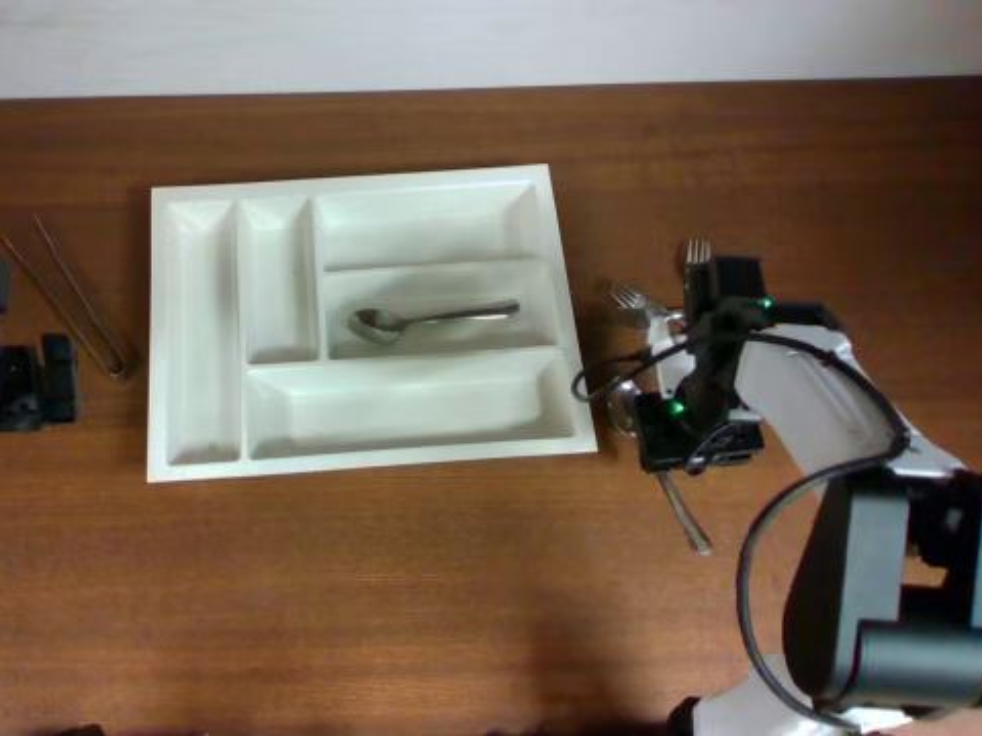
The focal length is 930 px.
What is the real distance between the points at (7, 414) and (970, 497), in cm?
60.6
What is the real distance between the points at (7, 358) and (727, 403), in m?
0.539
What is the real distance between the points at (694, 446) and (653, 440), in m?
0.034
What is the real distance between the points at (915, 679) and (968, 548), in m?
0.079
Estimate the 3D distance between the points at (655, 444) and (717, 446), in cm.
5.0
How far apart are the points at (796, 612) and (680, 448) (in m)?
0.311
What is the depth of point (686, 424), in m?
0.782
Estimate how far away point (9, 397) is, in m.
0.677
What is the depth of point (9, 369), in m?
0.671
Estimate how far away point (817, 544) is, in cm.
49.1
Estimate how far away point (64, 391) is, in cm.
69.6
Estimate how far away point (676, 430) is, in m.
0.803
